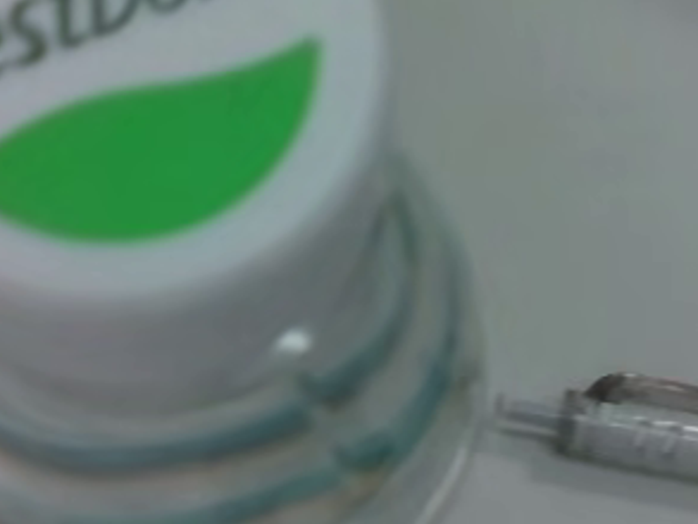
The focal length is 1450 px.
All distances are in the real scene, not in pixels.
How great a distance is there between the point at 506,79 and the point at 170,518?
0.180 meters

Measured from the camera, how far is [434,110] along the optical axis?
0.280 metres

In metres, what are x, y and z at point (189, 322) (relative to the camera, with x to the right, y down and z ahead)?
(-0.009, 0.003, 0.084)

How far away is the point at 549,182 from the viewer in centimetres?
27.6

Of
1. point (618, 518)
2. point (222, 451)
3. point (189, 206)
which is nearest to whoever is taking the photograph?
point (189, 206)

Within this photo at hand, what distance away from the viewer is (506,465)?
25.9cm

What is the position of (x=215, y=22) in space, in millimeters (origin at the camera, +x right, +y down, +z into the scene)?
(-8, -14, 86)

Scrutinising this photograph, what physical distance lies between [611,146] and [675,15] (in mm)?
32

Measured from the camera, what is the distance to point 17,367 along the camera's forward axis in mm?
97

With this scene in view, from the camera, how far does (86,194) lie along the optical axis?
0.270ft

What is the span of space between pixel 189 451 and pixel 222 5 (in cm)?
3.8

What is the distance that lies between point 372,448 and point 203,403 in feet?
0.077

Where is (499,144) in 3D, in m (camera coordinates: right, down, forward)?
(0.029, -0.023, 0.278)

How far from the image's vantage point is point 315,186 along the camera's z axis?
8.3 cm

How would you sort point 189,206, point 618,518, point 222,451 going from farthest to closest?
point 618,518 > point 222,451 > point 189,206

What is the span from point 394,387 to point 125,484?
2.3 cm

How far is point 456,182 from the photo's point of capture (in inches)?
10.84

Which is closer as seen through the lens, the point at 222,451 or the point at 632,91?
the point at 222,451

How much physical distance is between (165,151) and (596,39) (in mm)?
214

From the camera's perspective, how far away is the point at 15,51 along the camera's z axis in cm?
8.5

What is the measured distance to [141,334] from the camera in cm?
8.4

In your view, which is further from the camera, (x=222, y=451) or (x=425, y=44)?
(x=425, y=44)
